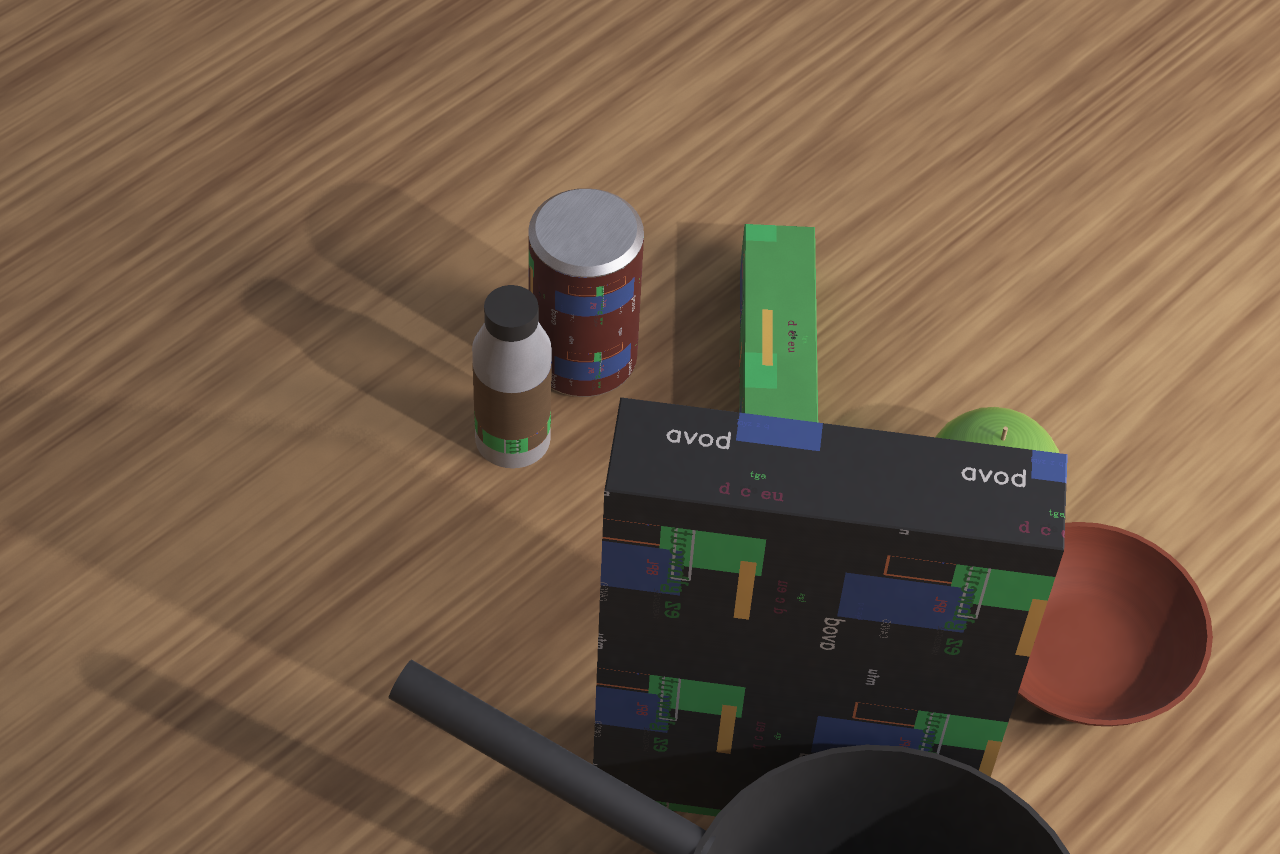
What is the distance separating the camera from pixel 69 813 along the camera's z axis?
129.1 cm

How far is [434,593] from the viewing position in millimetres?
1379

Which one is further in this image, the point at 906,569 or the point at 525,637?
the point at 525,637

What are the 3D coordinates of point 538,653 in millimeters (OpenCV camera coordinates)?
(-57, 127, 1359)

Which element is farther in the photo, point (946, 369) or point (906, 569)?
point (946, 369)

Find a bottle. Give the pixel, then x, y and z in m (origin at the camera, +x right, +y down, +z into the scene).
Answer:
(512, 380), at (-0.071, -0.026, 1.362)

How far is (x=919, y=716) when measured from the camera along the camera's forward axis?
118.9 cm

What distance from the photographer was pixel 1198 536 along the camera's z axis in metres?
1.420

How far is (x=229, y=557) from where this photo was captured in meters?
1.389

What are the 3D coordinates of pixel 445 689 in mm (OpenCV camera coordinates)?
(-95, 128, 1182)

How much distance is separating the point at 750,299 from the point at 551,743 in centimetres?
37.9

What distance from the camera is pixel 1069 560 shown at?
138.9 centimetres

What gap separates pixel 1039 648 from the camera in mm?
1367

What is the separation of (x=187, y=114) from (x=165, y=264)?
12.7 centimetres

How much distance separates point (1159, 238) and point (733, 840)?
1.813 ft

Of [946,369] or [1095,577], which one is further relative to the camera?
[946,369]

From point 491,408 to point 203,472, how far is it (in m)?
0.178

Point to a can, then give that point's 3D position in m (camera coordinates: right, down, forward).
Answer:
[587, 287], at (-0.030, -0.079, 1.375)

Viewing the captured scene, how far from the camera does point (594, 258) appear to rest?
1369mm
